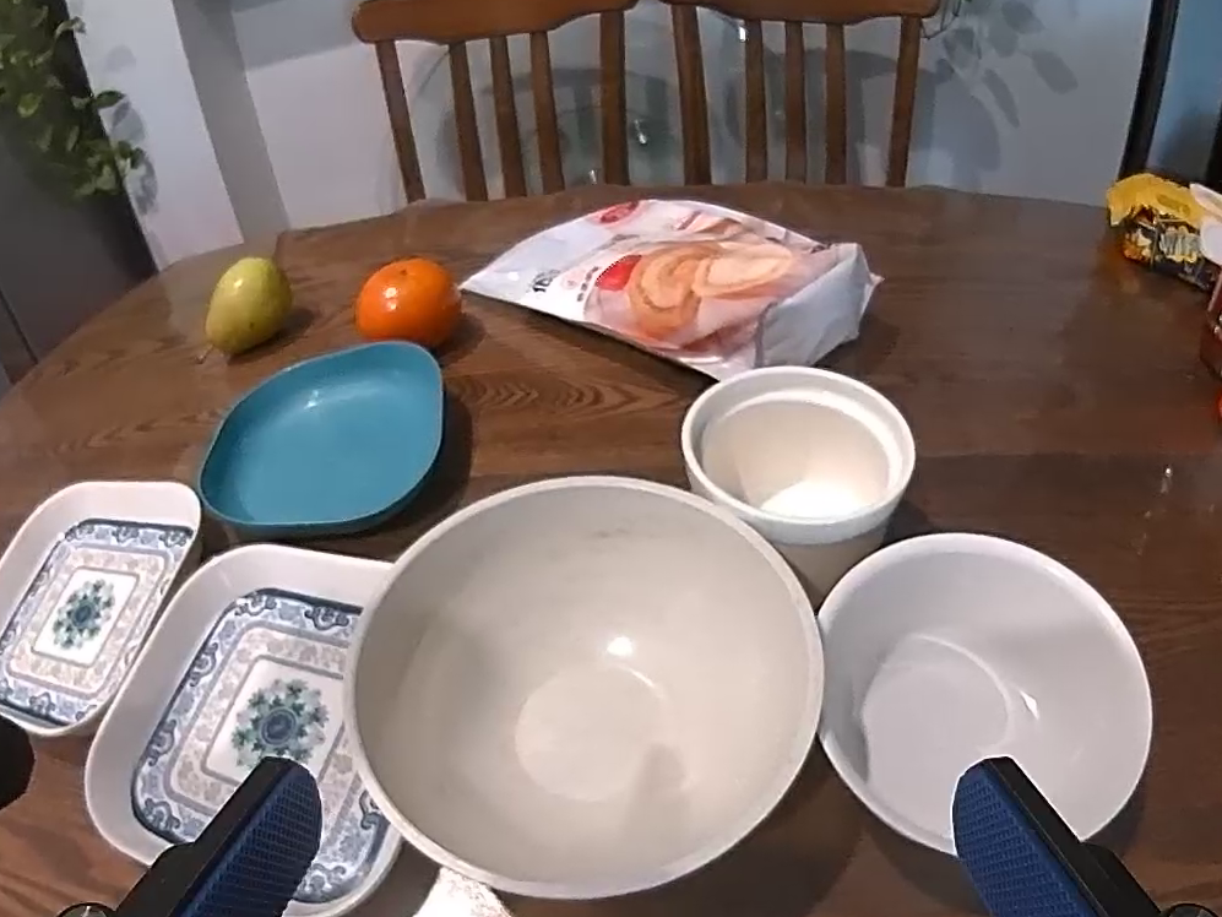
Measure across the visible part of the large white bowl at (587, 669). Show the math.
Physical size: about 14.1 cm
Edges: (359, 731), (818, 642)
Apparent size = sqrt((818 - 359)^2 + (731 - 642)^2) = 468 px
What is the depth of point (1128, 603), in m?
0.279
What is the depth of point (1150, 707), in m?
0.194
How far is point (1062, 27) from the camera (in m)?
0.994
